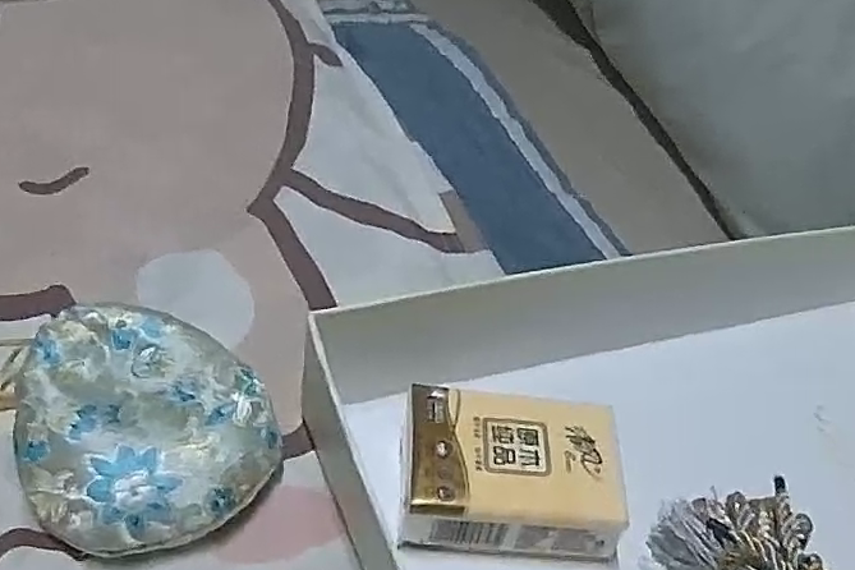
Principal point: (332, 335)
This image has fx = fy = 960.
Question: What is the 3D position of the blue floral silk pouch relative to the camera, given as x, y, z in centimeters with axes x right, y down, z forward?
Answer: (-5.9, 1.2, 31.0)

